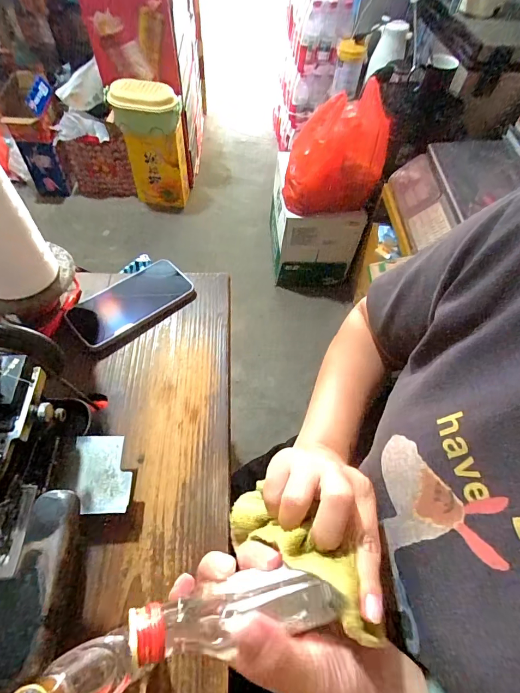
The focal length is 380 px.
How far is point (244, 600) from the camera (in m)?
0.205
